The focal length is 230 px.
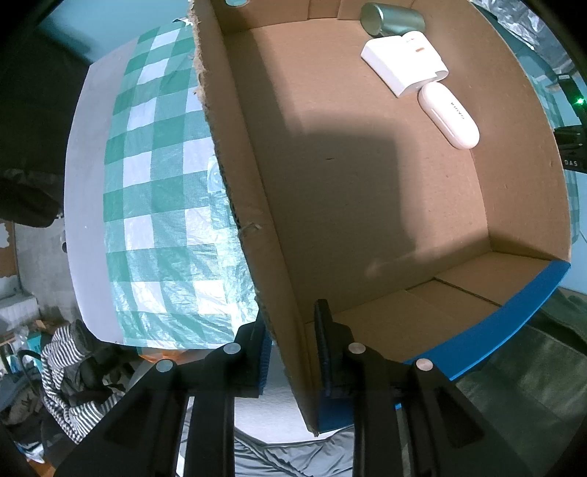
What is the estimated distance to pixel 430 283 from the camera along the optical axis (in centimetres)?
20.1

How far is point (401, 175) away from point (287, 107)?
0.423 ft

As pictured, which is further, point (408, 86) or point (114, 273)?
point (114, 273)

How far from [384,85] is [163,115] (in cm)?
26.3

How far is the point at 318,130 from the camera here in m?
0.188

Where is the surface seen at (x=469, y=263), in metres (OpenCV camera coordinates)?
(0.206, 0.020, 0.202)

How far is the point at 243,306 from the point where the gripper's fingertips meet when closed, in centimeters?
13.1

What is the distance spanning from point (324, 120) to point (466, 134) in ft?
0.546

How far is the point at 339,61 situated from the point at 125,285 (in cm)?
37.7

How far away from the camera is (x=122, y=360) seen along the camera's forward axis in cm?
107.6

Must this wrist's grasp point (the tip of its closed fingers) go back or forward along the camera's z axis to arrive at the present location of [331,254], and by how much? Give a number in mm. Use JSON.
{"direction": "forward", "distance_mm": 70}

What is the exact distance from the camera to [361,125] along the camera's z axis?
18.8cm

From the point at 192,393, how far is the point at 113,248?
10.47 inches

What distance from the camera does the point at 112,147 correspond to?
0.210m

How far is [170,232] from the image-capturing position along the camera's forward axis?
9.02 inches

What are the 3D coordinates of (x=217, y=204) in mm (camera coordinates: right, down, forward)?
(-81, -45, 230)

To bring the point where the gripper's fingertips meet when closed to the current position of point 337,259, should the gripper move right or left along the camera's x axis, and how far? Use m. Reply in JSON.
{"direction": "right", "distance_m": 0.041}

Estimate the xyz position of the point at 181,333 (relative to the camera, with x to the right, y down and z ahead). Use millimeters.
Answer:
(-140, 110, 243)

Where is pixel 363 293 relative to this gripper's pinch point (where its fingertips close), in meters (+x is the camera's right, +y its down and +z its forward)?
(0.068, 0.010, 0.074)

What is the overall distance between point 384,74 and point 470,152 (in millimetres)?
144

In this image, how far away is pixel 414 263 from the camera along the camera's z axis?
0.673 feet

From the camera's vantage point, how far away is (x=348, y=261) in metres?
0.202

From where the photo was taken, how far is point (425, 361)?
2.58 inches
